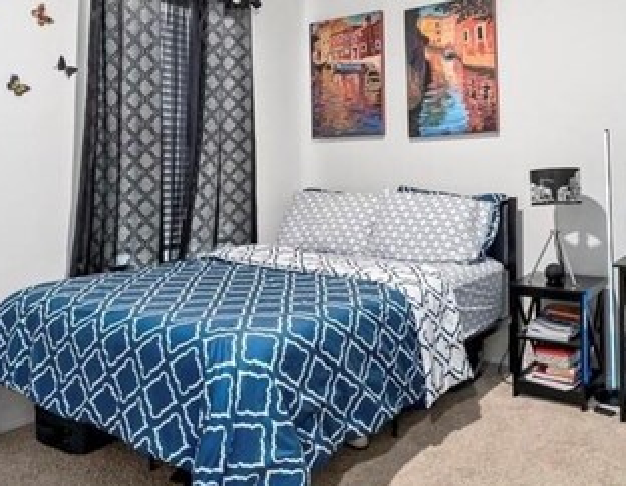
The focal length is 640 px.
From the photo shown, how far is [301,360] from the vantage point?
6.73 feet

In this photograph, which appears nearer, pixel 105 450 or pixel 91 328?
pixel 91 328

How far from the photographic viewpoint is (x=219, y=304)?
2.40m

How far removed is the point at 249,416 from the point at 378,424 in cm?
61

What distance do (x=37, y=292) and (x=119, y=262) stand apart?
1.92 feet

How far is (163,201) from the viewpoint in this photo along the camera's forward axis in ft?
11.3

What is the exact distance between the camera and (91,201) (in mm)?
3138

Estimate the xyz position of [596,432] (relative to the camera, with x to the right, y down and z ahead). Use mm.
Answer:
(1212, 804, 2678)

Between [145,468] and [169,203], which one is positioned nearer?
[145,468]

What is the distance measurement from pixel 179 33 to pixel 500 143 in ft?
6.09

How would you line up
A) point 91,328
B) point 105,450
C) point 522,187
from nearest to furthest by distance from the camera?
point 91,328
point 105,450
point 522,187

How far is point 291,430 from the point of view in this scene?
1.93 metres

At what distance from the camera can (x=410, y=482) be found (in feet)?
7.87

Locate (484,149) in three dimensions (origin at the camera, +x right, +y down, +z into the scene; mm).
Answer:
(989, -537, 3540)

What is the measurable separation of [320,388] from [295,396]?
124 millimetres

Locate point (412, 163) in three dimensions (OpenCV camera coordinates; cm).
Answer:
(62, -49, 384)

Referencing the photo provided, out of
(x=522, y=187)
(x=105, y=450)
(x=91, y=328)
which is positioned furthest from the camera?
(x=522, y=187)

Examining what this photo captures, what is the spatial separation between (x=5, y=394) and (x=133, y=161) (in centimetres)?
117

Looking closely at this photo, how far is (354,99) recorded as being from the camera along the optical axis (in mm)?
4018

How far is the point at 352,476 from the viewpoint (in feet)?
8.17

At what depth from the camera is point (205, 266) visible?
10.4 feet

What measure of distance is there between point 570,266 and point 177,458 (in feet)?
7.42

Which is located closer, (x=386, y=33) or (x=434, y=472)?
(x=434, y=472)
